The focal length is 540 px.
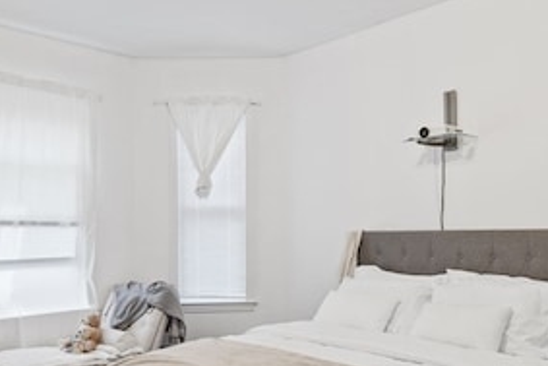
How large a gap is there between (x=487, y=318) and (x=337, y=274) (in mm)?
1742

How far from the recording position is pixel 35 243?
13.6 ft

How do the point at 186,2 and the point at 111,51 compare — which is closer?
the point at 186,2

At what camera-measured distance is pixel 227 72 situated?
4879 millimetres

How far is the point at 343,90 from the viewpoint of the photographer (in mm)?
4431

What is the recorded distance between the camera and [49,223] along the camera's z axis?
4200 mm

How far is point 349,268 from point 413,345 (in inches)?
52.5

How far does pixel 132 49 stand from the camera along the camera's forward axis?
15.3 ft

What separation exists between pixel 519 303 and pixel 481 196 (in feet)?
3.04

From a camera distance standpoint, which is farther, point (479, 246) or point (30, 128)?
point (30, 128)

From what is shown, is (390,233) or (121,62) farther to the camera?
(121,62)

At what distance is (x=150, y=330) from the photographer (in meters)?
3.82

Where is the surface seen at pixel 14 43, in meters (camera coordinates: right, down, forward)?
(-1.95, -1.03, 4.18)

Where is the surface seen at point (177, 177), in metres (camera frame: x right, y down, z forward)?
(-0.85, -0.04, 4.79)

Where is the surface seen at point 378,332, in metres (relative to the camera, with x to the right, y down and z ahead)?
(0.60, 0.87, 3.07)

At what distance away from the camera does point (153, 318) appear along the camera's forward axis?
3860mm

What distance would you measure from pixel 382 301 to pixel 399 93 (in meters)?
1.61

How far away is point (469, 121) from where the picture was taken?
11.8 feet

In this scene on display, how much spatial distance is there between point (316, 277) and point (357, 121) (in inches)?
52.1

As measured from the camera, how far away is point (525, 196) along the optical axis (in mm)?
3309

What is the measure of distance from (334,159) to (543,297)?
2.08 meters
